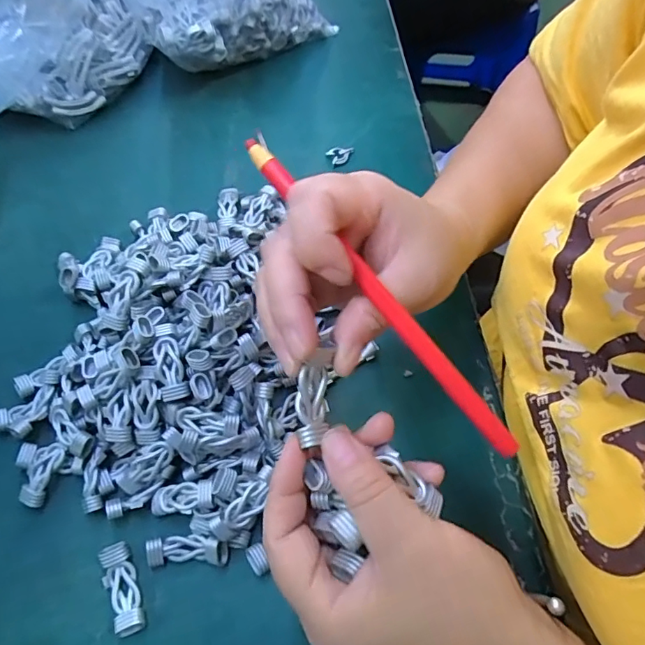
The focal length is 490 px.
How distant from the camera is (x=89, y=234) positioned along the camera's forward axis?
38.9 cm

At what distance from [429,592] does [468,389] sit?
3.07 inches

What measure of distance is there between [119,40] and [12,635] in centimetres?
47.4

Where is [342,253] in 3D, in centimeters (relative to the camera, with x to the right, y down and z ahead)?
(0.8, -2.7, 19.1)

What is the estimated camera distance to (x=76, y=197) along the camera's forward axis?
0.409 m

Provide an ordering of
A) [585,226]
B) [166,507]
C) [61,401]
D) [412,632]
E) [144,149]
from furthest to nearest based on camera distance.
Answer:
[144,149] > [61,401] > [166,507] > [585,226] > [412,632]

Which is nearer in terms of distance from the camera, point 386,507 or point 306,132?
point 386,507

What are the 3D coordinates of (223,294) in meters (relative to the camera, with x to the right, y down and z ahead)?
(-0.063, -0.018, 0.313)

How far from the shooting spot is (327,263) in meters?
0.191

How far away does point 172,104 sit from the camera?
0.458m

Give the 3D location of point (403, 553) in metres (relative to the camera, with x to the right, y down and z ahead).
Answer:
(0.029, 0.082, 0.174)

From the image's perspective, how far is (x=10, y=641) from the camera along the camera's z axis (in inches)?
10.21

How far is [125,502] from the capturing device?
282mm

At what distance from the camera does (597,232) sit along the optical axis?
0.651 feet

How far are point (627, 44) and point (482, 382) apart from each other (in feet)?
0.644

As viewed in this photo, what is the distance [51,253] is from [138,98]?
18.0 cm

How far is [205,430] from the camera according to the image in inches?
11.14

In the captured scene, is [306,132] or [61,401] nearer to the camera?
[61,401]

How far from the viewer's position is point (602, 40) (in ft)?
0.771

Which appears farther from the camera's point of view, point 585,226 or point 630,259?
point 585,226

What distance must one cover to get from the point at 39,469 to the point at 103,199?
22.0 centimetres

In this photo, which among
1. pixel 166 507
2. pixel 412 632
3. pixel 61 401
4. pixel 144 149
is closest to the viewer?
pixel 412 632

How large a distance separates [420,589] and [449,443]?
5.91 inches
